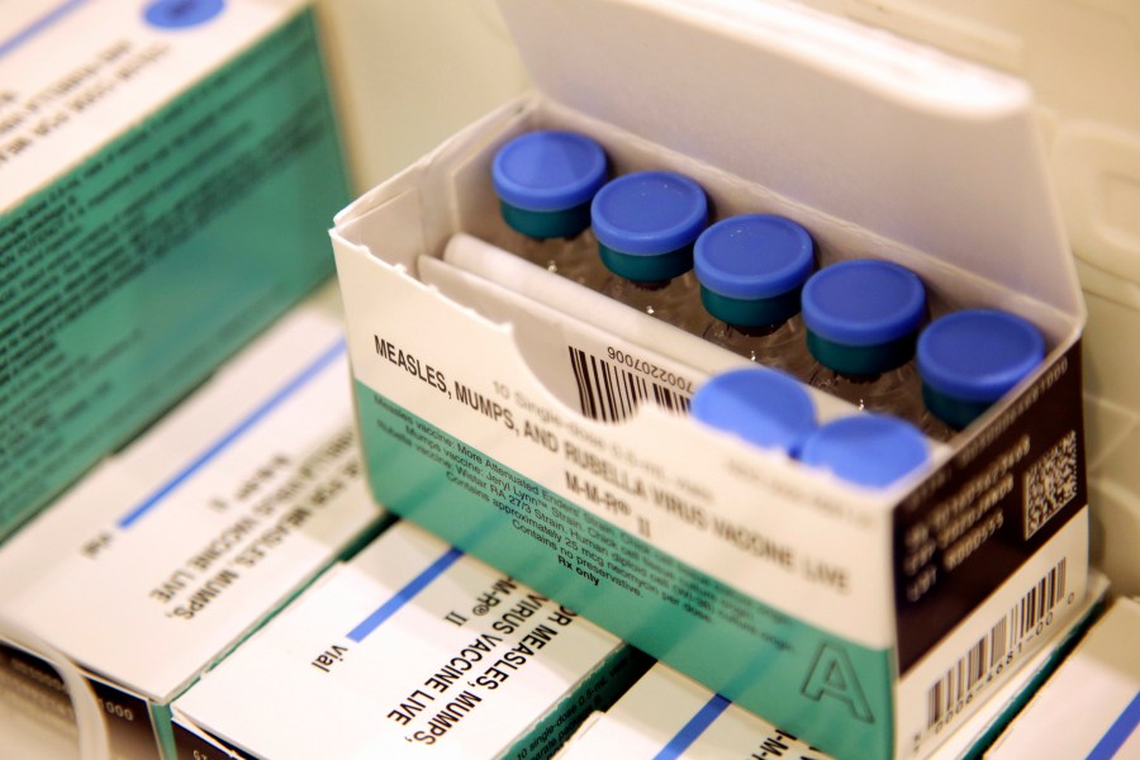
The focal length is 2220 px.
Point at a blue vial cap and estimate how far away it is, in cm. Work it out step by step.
Pixel: (867, 449)
Opposite edges: (802, 449), (927, 450)
Span in pixels = sqrt((927 - 802)^2 + (450 - 449)^2) = 125 px
True span ≈ 1.5 cm
Distance from the camera = focal length * true span / span in pixels = 2220 * 1.5 / 125 = 26.6 cm
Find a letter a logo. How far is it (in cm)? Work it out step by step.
Pixel: (836, 682)
Opposite edges: (816, 652), (870, 722)
Span in pixels = sqrt((870 - 816)^2 + (722 - 652)^2) = 88 px
True span ≈ 1.1 cm
Distance from the camera = focal length * true span / span in pixels = 2220 * 1.1 / 88 = 27.8 cm
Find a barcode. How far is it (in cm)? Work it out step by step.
Pixel: (994, 646)
Opposite edges: (926, 726), (1064, 560)
Span in pixels = sqrt((1064 - 926)^2 + (726 - 560)^2) = 216 px
True span ≈ 2.8 cm
Distance from the camera = focal length * true span / span in pixels = 2220 * 2.8 / 216 = 28.8 cm
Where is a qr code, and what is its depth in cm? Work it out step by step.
Pixel: (1050, 484)
Opposite edges: (1026, 538), (1074, 431)
Span in pixels = sqrt((1074 - 1026)^2 + (538 - 431)^2) = 117 px
True span ≈ 1.5 cm
Distance from the camera = focal length * true span / span in pixels = 2220 * 1.5 / 117 = 28.5 cm
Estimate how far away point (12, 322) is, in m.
0.33
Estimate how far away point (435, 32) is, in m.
0.34
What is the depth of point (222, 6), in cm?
35.6
